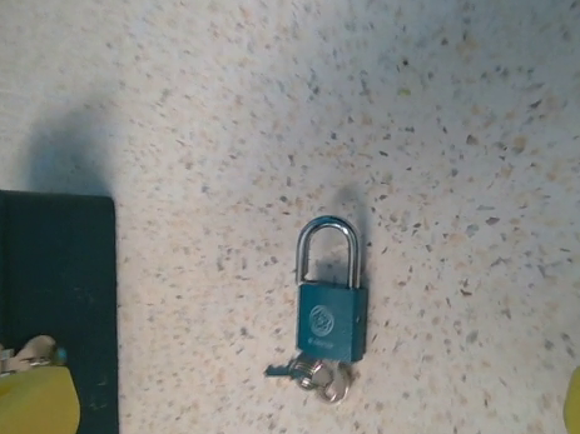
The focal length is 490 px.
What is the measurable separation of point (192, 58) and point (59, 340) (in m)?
0.15

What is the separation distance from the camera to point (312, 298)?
0.548 feet

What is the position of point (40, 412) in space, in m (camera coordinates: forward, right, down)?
(0.086, -0.043, 0.034)

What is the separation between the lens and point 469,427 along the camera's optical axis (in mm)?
139

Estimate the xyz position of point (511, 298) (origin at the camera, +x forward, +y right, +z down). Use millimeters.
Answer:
(132, 61, 22)

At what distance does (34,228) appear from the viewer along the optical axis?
0.24 meters

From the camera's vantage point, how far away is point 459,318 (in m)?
0.14

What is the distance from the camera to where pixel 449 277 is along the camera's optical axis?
0.14m

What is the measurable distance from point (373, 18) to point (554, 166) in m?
0.08

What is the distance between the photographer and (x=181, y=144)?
243mm

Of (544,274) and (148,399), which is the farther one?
(148,399)

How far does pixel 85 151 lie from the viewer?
314 mm

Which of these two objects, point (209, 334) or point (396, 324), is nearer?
point (396, 324)

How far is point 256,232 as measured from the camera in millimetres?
204

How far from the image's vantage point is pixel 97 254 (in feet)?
0.88

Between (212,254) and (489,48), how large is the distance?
14.2cm

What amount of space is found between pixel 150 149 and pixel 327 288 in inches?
5.62

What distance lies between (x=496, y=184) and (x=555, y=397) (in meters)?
0.06

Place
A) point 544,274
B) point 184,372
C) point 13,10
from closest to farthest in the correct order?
point 544,274, point 184,372, point 13,10

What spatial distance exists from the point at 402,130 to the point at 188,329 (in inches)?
5.49

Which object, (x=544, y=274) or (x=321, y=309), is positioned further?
(x=321, y=309)

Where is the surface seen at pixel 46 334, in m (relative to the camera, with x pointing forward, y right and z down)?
(0.240, -0.117, 0.057)

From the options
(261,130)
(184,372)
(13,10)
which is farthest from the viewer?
(13,10)
